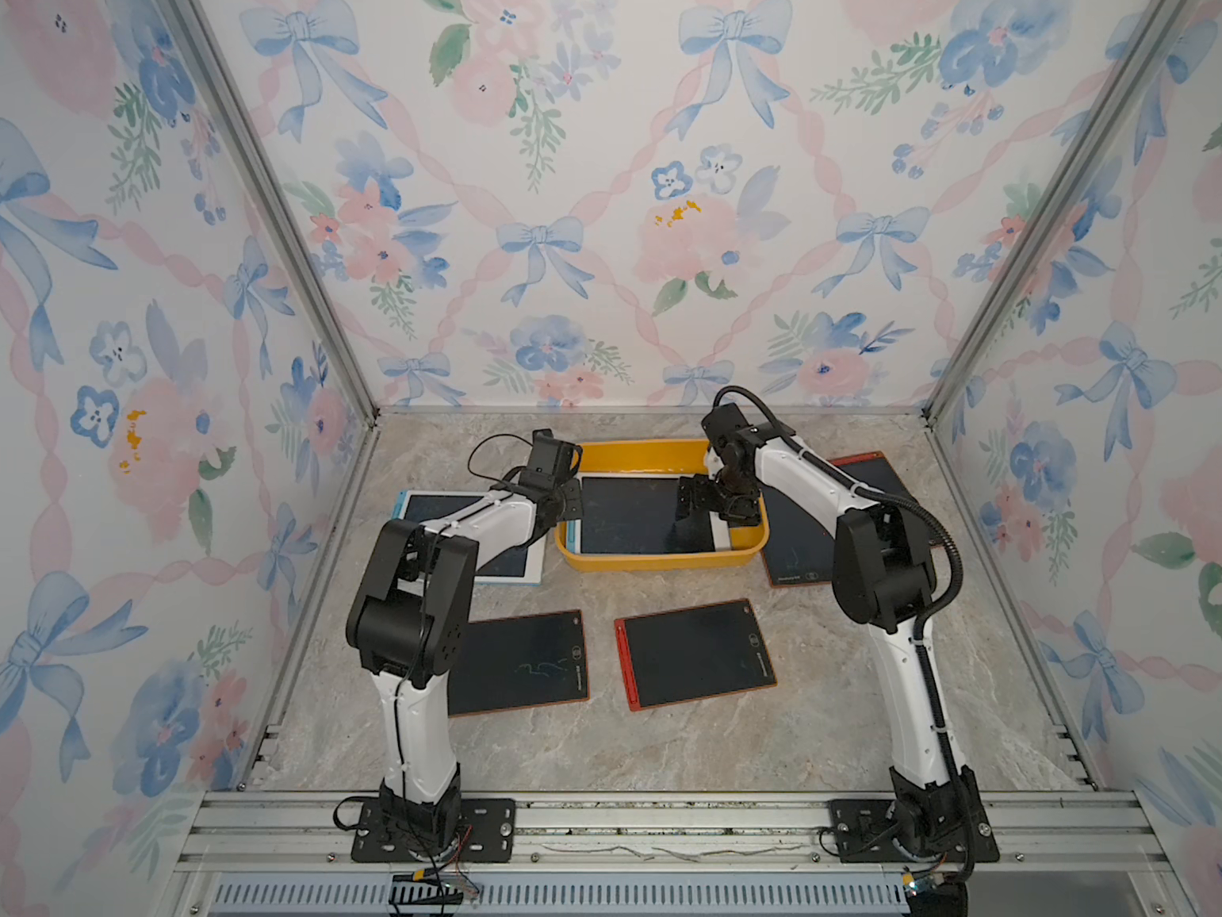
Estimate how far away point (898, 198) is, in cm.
92.5
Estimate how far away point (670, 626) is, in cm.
95.0
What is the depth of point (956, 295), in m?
1.057
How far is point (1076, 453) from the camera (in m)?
0.894
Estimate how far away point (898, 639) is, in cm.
63.6
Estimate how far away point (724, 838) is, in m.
0.762
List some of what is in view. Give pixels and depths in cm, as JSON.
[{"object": "aluminium mounting rail", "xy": [560, 834], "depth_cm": 76.8}]
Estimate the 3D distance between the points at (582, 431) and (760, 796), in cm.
70.5
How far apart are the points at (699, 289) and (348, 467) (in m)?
0.771
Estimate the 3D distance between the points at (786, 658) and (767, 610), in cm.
8.3
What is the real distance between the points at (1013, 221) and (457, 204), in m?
0.888
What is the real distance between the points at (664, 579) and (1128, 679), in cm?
64.3
